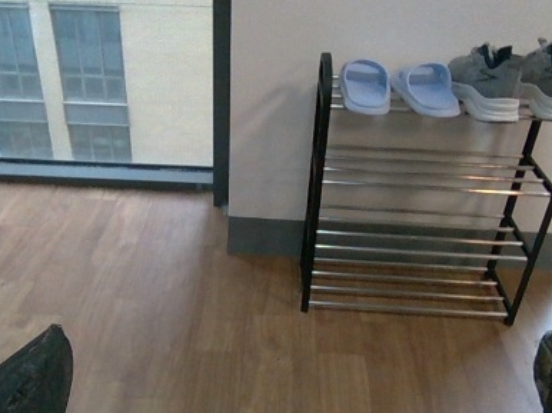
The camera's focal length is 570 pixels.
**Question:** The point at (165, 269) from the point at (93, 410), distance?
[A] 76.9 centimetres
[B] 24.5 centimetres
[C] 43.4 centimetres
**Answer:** C

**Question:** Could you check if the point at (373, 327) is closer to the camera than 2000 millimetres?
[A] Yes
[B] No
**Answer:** A

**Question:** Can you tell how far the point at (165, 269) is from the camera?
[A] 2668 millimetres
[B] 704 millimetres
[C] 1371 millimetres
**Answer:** C

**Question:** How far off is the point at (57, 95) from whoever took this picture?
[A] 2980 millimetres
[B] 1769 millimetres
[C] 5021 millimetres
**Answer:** B

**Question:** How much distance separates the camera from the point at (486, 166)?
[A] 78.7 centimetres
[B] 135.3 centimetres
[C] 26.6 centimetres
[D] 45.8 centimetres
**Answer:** B

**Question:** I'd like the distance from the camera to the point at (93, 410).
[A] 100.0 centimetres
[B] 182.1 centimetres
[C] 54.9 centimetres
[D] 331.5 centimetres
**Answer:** A

